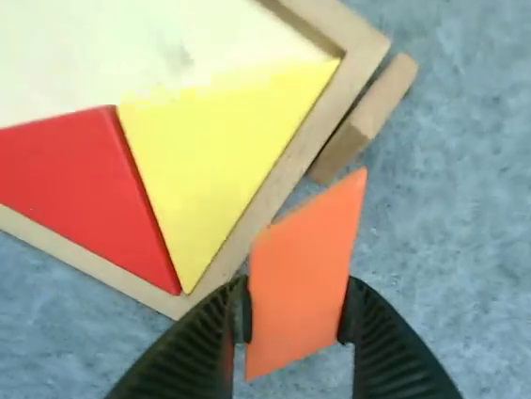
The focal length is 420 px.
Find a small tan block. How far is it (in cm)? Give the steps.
Position in the image: (367, 115)
Endpoints: (320, 182), (412, 58)
Size in the image = √((412 - 320)² + (182 - 58)²) = 154 px
Real size ≈ 4.6 cm
Distance = focal length · real size / size in the image = 420 · 4.6 / 154 = 12.5 cm
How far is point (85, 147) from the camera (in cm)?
13.1
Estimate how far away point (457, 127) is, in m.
0.14
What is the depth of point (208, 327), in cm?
10.1
